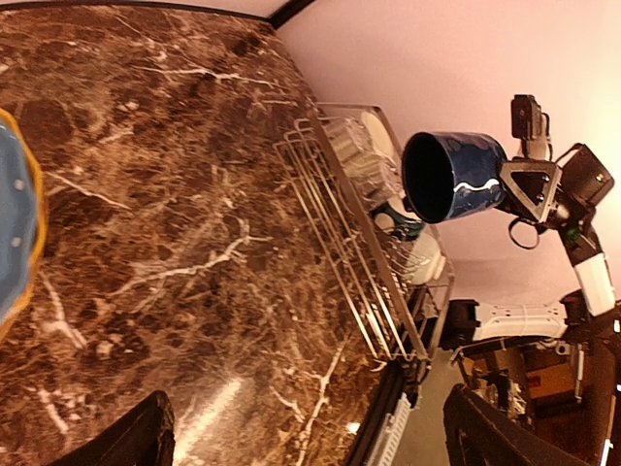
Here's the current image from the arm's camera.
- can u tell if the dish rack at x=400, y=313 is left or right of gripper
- right
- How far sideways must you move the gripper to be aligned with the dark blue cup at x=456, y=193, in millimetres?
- right by 128 millimetres
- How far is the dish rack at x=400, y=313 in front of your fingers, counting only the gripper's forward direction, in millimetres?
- 287 millimetres
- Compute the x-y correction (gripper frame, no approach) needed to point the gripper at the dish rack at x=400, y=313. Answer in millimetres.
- right by 128 millimetres / down by 184 millimetres
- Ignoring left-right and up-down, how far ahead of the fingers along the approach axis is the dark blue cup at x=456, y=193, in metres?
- 0.192 metres
